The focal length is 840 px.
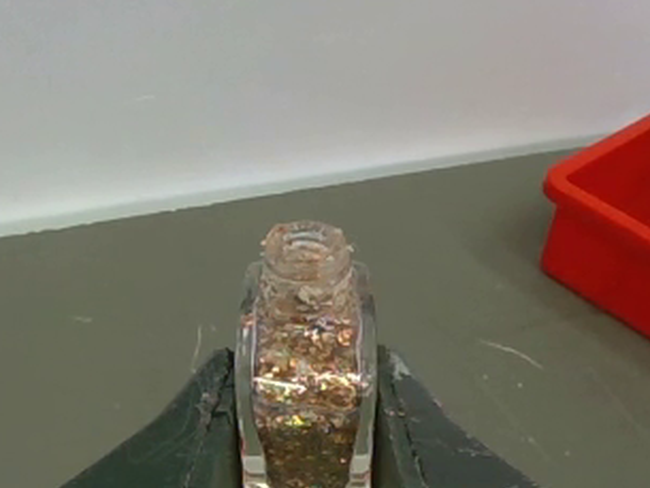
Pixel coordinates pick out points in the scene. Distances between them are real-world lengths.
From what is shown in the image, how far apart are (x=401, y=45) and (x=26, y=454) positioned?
0.411 m

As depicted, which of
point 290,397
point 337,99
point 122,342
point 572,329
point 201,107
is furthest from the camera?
point 337,99

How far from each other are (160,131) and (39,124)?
0.283ft

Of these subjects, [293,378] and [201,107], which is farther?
[201,107]

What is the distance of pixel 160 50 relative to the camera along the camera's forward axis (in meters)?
0.560

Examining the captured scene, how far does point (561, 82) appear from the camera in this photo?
2.489ft

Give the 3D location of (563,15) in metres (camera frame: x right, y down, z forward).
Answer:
(0.201, -0.192, 0.710)

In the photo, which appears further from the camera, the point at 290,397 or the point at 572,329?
the point at 572,329

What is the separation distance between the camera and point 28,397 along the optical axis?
0.441 meters

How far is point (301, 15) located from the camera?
595 mm

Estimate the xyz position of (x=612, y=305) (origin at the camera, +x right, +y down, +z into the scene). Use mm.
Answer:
(193, 42, 564)

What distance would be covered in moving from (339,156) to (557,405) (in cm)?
28.6

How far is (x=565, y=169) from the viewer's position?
56.6 cm

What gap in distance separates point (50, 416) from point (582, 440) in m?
0.296

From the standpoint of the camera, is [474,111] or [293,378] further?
[474,111]

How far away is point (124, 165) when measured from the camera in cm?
60.0

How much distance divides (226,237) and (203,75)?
0.379 ft

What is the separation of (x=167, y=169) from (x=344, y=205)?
0.443 feet

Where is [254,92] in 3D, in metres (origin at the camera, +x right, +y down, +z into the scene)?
(-0.052, -0.111, 0.614)

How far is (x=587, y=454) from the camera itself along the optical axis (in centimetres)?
46.7

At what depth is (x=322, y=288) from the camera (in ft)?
0.395

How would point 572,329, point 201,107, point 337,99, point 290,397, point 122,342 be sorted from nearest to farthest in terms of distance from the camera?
1. point 290,397
2. point 122,342
3. point 572,329
4. point 201,107
5. point 337,99

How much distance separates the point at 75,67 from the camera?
53.9 centimetres
